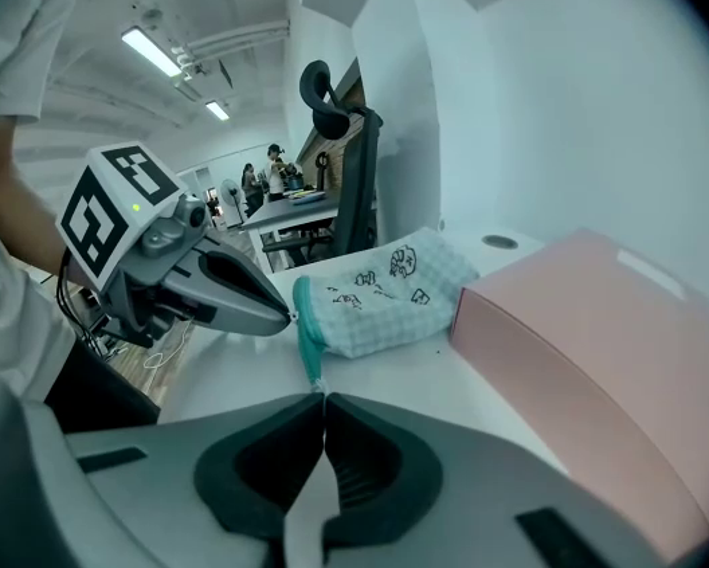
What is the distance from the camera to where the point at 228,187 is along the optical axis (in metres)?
3.797

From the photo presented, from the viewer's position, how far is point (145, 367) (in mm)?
994

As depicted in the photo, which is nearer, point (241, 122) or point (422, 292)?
point (422, 292)

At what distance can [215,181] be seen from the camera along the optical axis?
3.921 metres

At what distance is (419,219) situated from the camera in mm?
559

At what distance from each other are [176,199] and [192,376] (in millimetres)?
164

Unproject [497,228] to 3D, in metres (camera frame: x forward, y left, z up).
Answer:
(0.409, -0.321, 0.125)

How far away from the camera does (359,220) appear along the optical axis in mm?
439

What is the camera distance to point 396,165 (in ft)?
1.928

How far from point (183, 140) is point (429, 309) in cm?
595.5

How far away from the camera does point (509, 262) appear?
0.910 feet

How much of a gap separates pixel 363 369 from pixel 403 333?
4.4 cm

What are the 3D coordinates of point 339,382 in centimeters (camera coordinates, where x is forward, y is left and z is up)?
(14.5, 1.1, -7.5)

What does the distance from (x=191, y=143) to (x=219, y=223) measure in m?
2.099

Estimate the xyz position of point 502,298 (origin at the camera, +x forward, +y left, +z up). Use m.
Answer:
(0.118, -0.096, -0.008)

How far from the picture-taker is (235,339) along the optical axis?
0.196m

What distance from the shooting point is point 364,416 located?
7.5 cm

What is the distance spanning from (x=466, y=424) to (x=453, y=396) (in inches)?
0.86

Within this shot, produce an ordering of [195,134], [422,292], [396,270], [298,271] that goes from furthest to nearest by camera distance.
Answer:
1. [195,134]
2. [298,271]
3. [396,270]
4. [422,292]

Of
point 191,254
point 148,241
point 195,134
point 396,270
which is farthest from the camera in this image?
point 195,134

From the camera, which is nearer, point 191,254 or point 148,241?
point 148,241

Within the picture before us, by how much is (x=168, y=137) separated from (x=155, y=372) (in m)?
5.224
